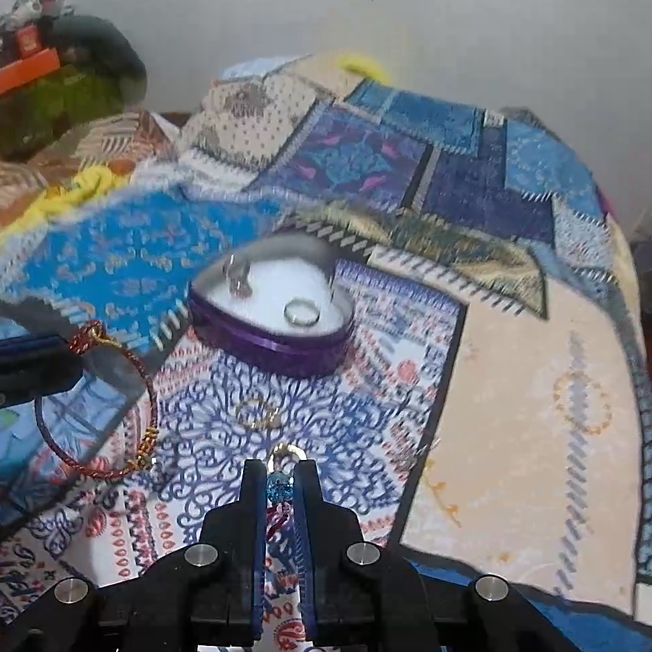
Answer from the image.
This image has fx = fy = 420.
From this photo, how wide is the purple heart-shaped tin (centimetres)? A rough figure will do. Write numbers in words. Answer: ten centimetres
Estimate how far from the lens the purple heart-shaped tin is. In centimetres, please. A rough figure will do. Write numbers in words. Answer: twenty-three centimetres
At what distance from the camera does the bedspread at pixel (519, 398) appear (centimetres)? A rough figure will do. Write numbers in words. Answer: twenty-four centimetres
